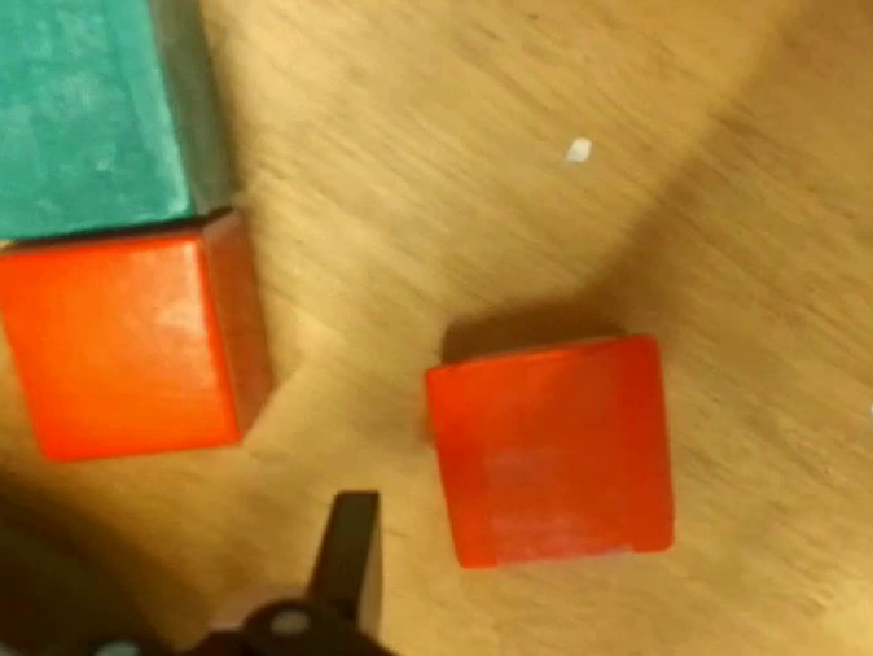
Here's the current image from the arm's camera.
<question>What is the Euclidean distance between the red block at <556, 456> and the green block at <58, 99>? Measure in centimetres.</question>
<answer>Looks like 9.8 centimetres.</answer>
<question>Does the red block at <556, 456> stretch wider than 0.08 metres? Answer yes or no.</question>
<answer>No</answer>
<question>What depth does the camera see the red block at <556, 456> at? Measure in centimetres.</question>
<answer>About 16.6 centimetres from the camera.</answer>
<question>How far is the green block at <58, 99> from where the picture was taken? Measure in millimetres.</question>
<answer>Looks like 146 millimetres.</answer>
